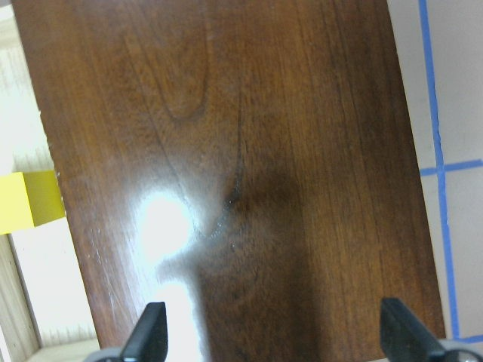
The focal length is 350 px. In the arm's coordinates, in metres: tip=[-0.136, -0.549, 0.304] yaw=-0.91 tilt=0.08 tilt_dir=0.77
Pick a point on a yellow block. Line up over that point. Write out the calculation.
Yellow block: at (31, 201)
Going straight down, the gripper lands at: (262, 255)
Offset right in the picture ≈ -0.197 m
Offset up in the picture ≈ 0.039 m
Picture right, in the arm's axes = (cos(yaw), sin(yaw)) = (cos(-0.91), sin(-0.91)) = (0.614, -0.790)
Picture up, in the arm's axes = (-sin(yaw), cos(yaw)) = (0.790, 0.614)
Move = offset right · picture right + offset up · picture up = -0.197 · (0.614, -0.790) + 0.039 · (0.790, 0.614) = (-0.090, 0.180) m
Goal = tip + move = (-0.136, -0.549) + (-0.090, 0.180) = (-0.226, -0.369) m
Distance to move = √((-0.090)² + 0.180²) = 0.201 m
Lined up before the move (within 0.02 m)? 0.201 ≥ 0.02, so no
